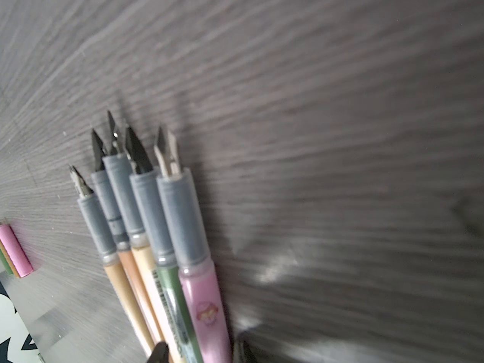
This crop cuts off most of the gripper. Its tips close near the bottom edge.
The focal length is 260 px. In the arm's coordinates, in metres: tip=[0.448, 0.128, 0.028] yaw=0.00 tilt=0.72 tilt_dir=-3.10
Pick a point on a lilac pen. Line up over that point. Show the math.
Lilac pen: at (177, 192)
Spot straight below the gripper: (201, 354)
Gap right in the picture ~ -0.008 m
Gap up in the picture ~ 0.059 m
Picture right, in the arm's axes = (cos(yaw), sin(yaw)) = (cos(0.00), sin(0.00)) = (1.000, 0.000)
Picture up, in the arm's axes = (-sin(yaw), cos(yaw)) = (0.000, 1.000)
Move = gap right * picture right + gap up * picture up = -0.008 * (1.000, 0.000) + 0.059 * (0.000, 1.000) = (-0.008, 0.059) m
Target = tip + move = (0.448, 0.128) + (-0.008, 0.059) = (0.440, 0.187) m
Distance to move = sqrt((-0.008)**2 + 0.059**2) = 0.060 m
Lined up before the move (within 0.02 m)? 0.060 >= 0.02, so no
